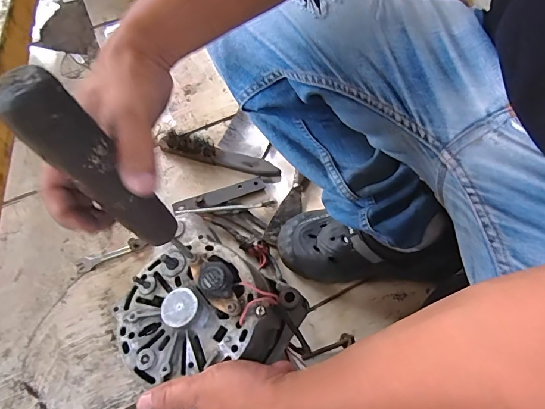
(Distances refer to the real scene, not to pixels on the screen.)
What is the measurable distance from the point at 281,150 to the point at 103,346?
383 mm

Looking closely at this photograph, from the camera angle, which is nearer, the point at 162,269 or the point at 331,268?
the point at 162,269

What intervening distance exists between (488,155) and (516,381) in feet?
0.618

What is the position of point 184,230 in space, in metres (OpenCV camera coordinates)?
(-0.127, 0.035, 0.599)

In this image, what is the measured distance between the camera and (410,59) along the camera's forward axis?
35.8cm

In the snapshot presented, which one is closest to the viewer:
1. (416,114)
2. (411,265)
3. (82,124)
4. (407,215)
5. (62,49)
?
(82,124)

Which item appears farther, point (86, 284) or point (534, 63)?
point (86, 284)

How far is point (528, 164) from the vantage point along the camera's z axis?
29.7 cm

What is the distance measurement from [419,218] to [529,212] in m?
0.204

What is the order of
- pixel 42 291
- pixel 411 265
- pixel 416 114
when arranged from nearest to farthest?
pixel 416 114 < pixel 411 265 < pixel 42 291

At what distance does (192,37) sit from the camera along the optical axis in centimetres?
30.3

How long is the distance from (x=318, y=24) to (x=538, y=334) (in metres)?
0.325

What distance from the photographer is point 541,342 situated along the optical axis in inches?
7.40

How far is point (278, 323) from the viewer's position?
407mm

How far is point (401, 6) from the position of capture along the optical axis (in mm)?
384

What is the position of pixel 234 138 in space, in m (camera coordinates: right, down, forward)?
(-0.071, -0.131, 0.765)

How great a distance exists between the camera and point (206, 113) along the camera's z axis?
2.648 feet

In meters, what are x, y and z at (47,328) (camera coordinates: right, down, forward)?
(-0.324, 0.177, 0.624)

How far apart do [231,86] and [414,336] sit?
0.319 metres

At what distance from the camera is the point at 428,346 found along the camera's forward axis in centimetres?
23.2

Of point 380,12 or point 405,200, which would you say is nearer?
point 380,12

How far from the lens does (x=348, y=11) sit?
0.382 metres

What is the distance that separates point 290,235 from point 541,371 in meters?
0.447
